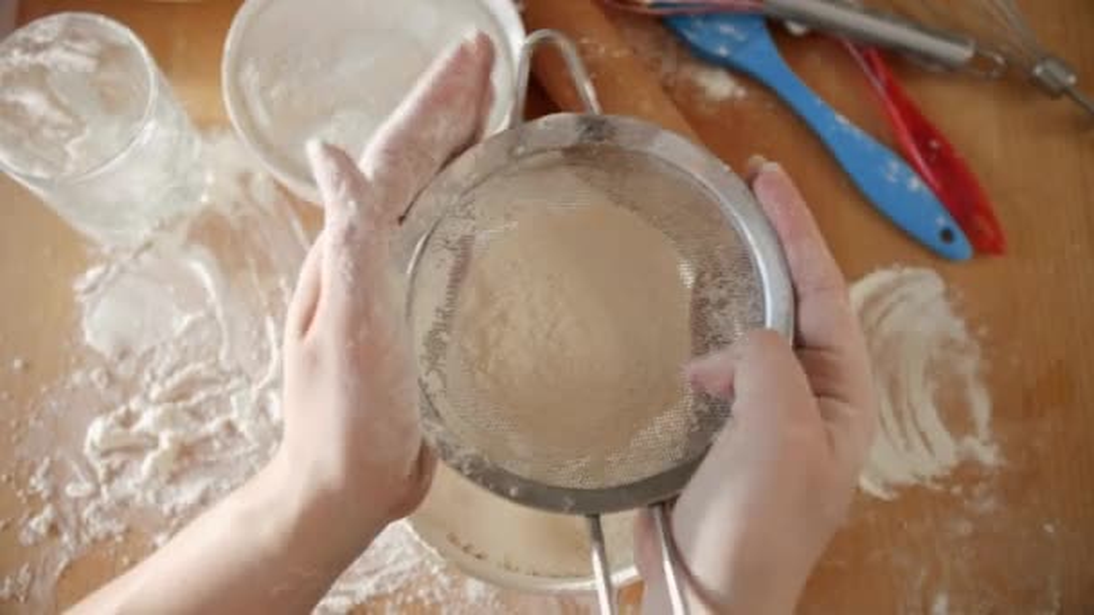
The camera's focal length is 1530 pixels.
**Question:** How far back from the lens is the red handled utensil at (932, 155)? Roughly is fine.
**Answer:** 731 mm.

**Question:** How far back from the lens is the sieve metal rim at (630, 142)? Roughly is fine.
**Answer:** 638 mm.

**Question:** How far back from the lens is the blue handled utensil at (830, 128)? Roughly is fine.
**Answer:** 724 mm.

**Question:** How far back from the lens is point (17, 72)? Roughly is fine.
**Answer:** 705 mm.

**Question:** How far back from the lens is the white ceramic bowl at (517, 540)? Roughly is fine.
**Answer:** 661 mm.

